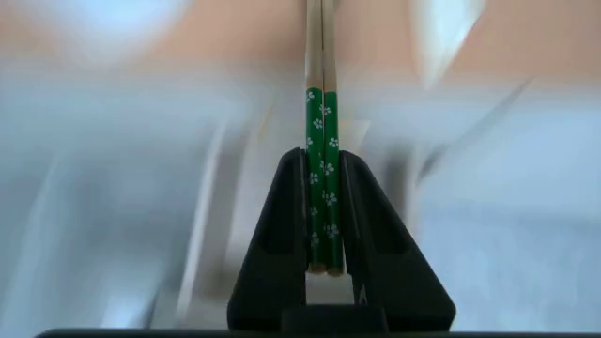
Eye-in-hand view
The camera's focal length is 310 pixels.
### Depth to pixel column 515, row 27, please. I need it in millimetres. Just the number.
214

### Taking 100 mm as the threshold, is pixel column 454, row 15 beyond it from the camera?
Yep.

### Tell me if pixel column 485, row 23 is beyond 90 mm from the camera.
Yep.

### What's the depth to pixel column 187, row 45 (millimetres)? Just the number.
239

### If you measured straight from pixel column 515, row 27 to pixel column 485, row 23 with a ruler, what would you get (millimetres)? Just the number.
21

